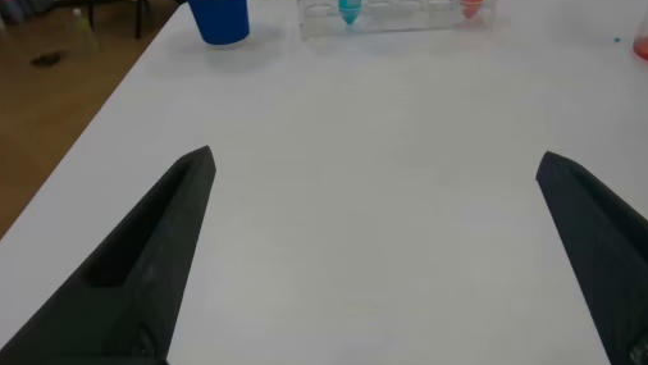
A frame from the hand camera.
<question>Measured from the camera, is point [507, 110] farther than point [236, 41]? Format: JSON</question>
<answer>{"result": false}</answer>
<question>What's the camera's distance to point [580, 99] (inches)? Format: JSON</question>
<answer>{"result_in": 14.9}</answer>
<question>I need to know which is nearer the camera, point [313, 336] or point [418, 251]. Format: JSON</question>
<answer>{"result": "point [313, 336]"}</answer>
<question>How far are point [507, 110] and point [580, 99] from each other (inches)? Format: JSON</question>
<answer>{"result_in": 2.9}</answer>
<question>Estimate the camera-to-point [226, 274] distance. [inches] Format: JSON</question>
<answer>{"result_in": 10.6}</answer>
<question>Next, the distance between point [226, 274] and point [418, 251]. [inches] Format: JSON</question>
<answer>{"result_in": 4.9}</answer>
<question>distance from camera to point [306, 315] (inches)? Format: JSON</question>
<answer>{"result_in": 9.6}</answer>
